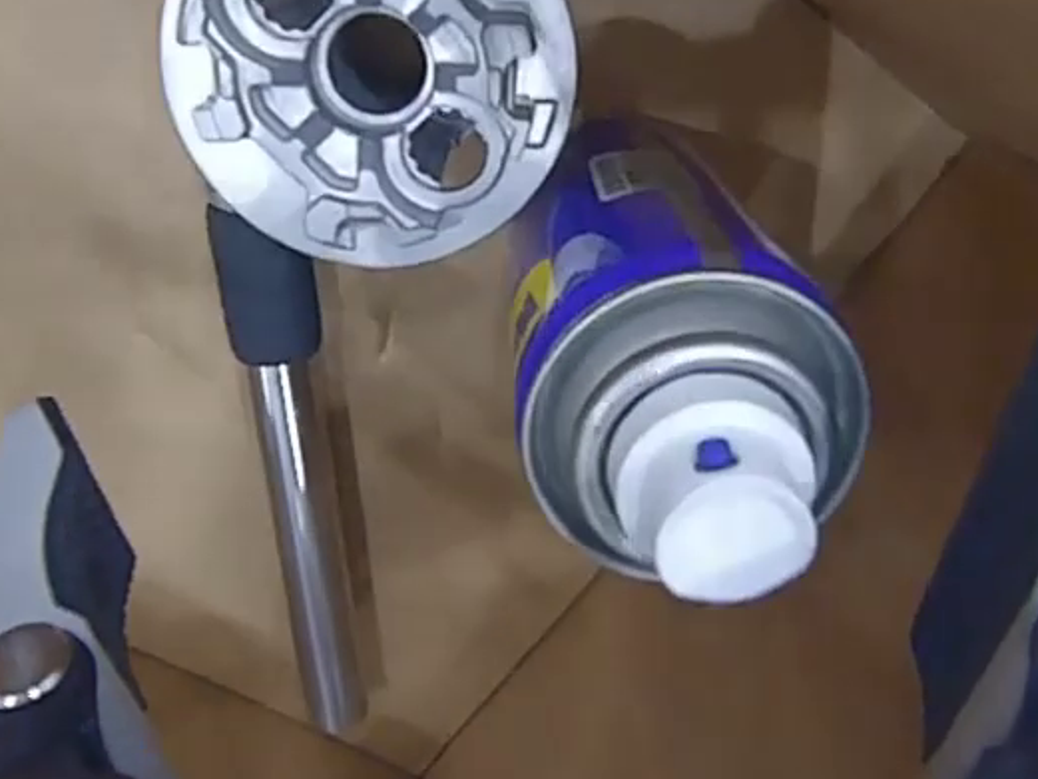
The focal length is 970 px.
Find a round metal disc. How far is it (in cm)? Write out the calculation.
Pixel: (365, 38)
Endpoints: (162, 54), (574, 54)
Size in pixels = 574 - 162 = 412 px
True size ≈ 6.2 cm
Distance from the camera = focal length × true size / size in pixels = 970 × 6.2 / 412 = 14.6 cm
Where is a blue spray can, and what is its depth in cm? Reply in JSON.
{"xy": [684, 293], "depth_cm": 11.8}
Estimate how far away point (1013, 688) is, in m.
0.077
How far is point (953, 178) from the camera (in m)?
0.209
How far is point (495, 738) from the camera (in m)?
0.254
